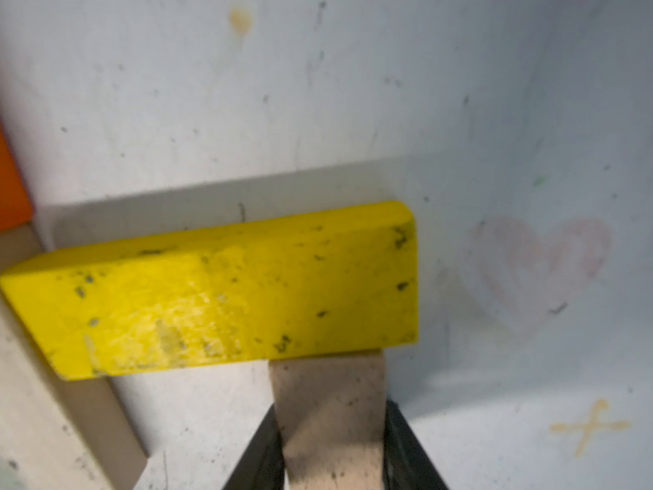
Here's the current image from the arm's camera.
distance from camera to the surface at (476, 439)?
0.098 m
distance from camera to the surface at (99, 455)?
0.084 m
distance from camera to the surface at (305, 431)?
0.075 m
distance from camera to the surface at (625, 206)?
0.068 m
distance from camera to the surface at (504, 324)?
0.080 m
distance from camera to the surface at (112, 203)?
0.068 m
